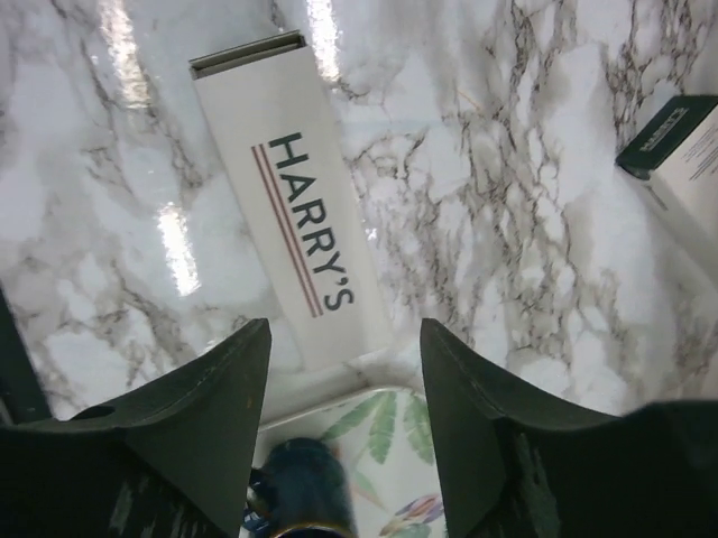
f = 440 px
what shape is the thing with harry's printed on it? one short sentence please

it's a long, narrow rectangular box.

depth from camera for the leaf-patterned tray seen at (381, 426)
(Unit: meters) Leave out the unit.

0.315

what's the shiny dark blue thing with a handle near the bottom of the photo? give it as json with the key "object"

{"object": "mug"}

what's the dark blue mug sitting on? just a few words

the leaf-patterned tray

